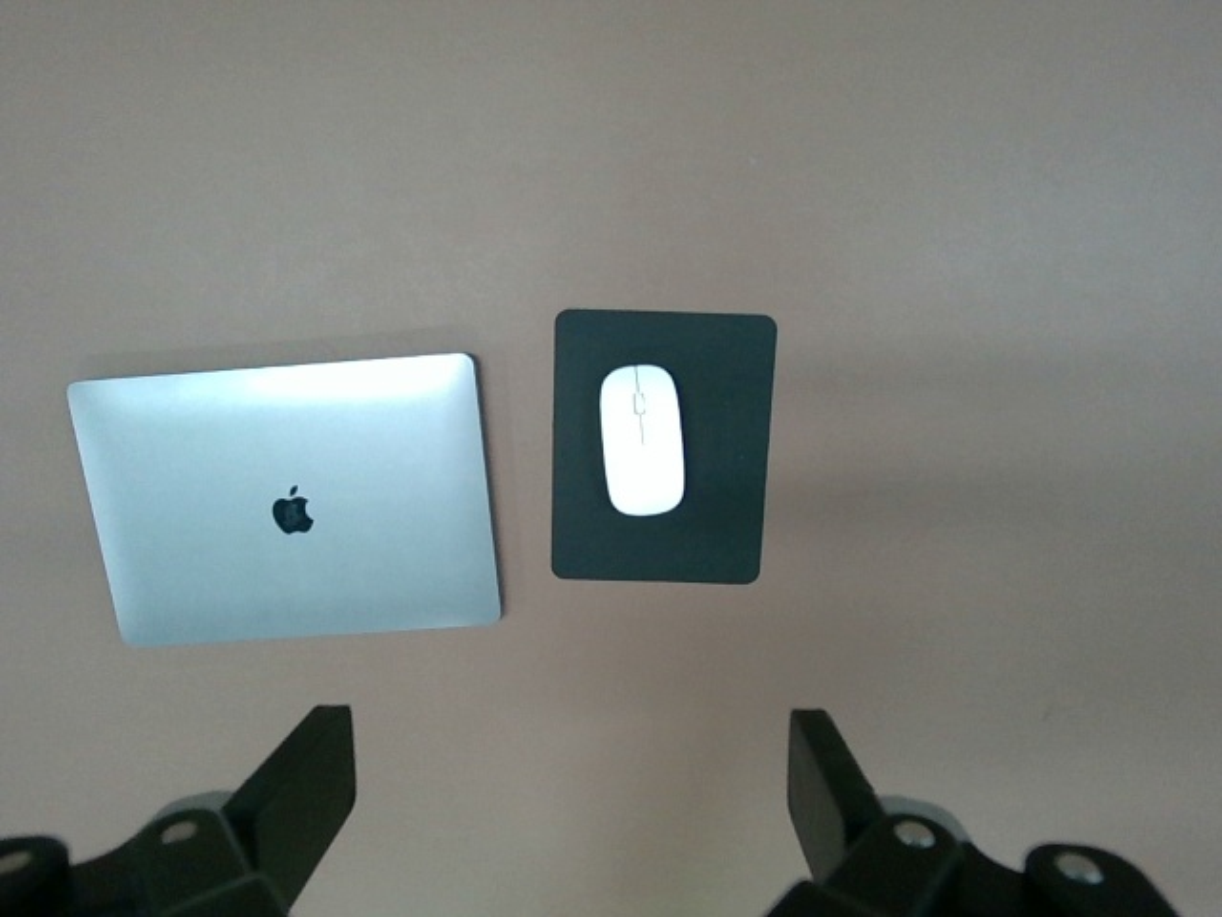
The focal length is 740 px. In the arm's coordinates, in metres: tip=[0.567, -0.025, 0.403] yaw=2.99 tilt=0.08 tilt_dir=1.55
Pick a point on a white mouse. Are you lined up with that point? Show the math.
White mouse: pixel (638, 400)
Going straight down, the gripper lands at: (598, 460)
Offset right in the image ≈ 0.031 m
Offset up in the image ≈ 0.048 m
Image right, in the arm's axes = (cos(yaw), sin(yaw)) = (cos(2.99), sin(2.99)) = (-0.989, 0.151)
Image up, in the arm's axes = (-sin(yaw), cos(yaw)) = (-0.151, -0.989)
Move = offset right · image right + offset up · image up = 0.031 · (-0.989, 0.151) + 0.048 · (-0.151, -0.989) = (-0.038, -0.043) m
Target = tip + move = (0.567, -0.025) + (-0.038, -0.043) = (0.529, -0.068) m
Length of the move = √((-0.038)² + (-0.043)²) = 0.057 m
Lined up (within 0.02 m)? 0.057 ≥ 0.02, so no
